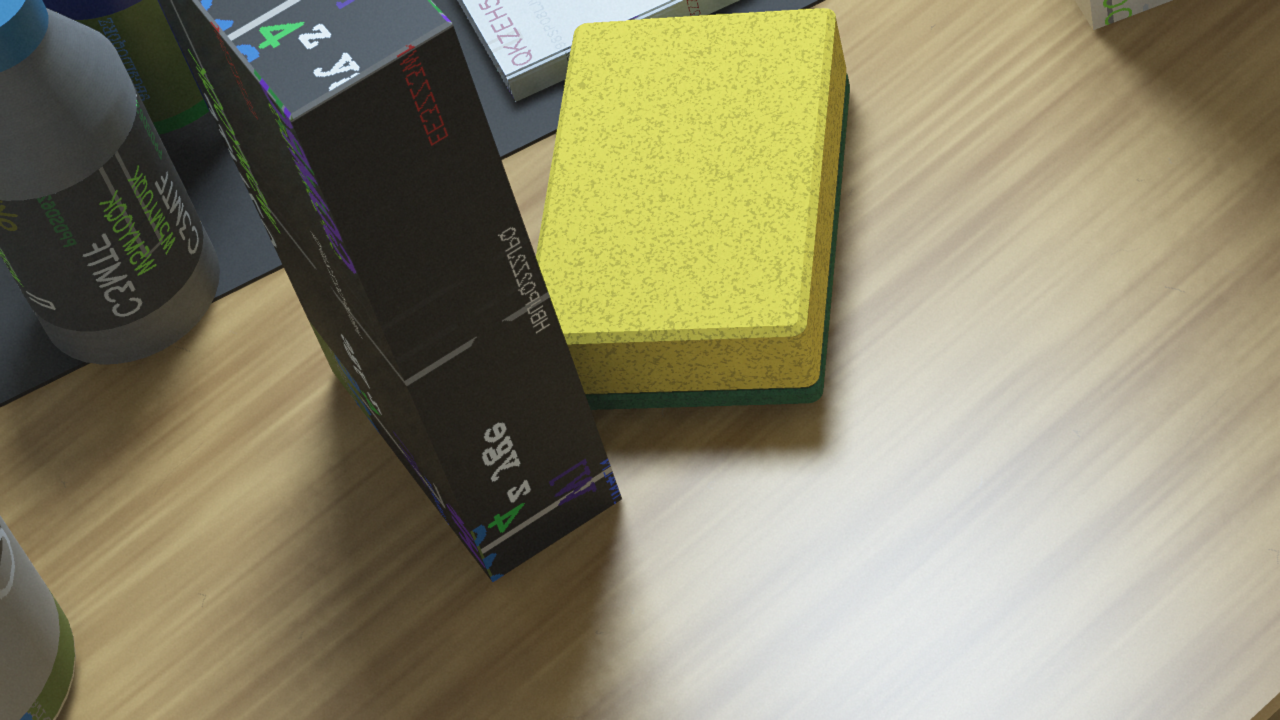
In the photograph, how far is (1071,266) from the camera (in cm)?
73.9

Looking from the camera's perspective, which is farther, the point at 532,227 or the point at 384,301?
the point at 532,227

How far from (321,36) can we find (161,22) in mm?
206

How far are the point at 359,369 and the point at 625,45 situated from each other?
0.128 meters

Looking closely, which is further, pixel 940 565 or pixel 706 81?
pixel 706 81

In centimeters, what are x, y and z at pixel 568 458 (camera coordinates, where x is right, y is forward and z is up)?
(-1.8, 69.9, -2.4)

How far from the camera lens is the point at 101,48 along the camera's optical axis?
733 mm

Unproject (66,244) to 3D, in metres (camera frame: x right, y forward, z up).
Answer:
(-0.150, 0.743, 0.030)

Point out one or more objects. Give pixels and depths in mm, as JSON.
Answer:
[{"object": "sponge", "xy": [698, 207], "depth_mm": 734}]

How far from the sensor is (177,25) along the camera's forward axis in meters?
0.652

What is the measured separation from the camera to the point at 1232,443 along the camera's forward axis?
69.6 centimetres

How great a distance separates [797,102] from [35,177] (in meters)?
0.198

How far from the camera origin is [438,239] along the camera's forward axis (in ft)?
2.051

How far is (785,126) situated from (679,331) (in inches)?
2.76

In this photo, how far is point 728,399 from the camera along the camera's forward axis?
2.390 ft

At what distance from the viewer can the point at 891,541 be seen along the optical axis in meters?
0.698

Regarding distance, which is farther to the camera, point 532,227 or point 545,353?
point 532,227

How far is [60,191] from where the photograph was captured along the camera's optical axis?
2.390 ft
